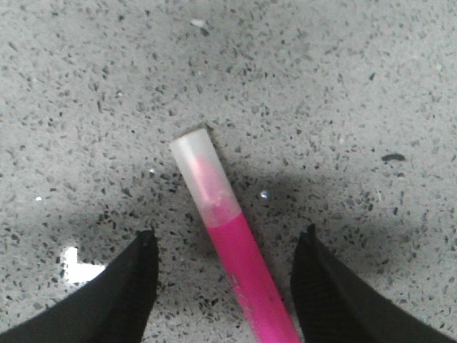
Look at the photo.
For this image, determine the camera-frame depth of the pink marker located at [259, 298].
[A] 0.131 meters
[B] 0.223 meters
A
